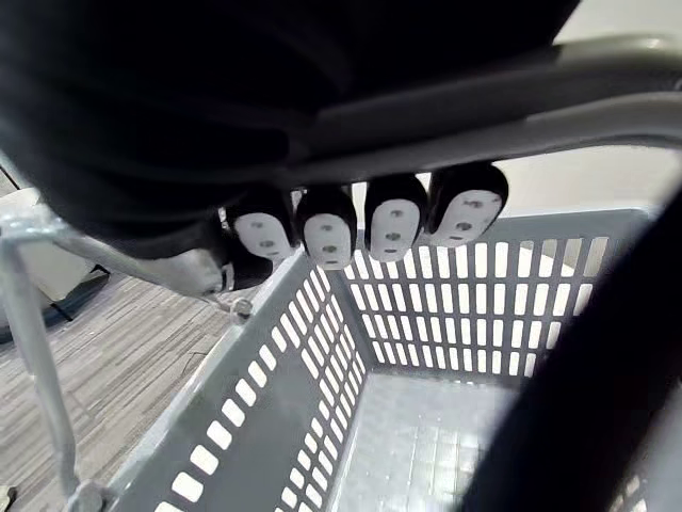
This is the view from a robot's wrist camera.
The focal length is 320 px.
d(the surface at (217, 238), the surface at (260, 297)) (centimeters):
14.2
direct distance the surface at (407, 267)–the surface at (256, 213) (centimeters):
21.5
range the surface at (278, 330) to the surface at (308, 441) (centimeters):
9.7
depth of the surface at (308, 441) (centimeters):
25.4
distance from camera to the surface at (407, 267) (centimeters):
27.2
